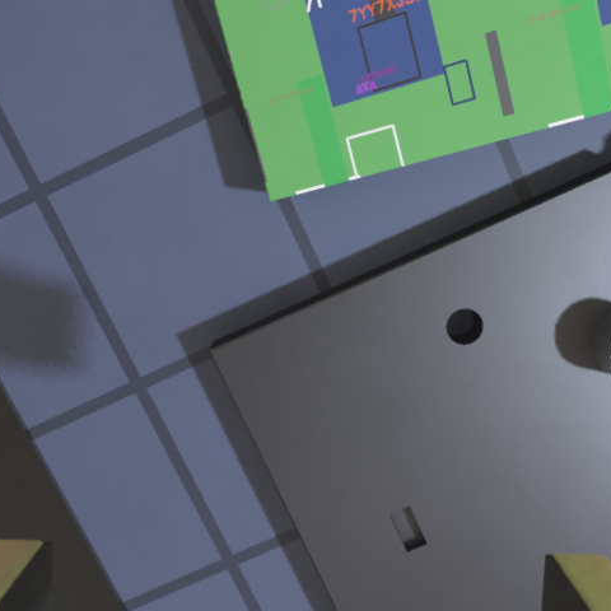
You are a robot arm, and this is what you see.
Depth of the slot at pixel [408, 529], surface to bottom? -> roughly 0.003 metres
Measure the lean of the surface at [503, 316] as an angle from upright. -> roughly 90 deg
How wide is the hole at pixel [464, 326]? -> roughly 0.009 metres
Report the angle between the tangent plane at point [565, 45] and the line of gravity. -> roughly 73 deg
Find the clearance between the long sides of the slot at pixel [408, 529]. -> roughly 0.006 metres
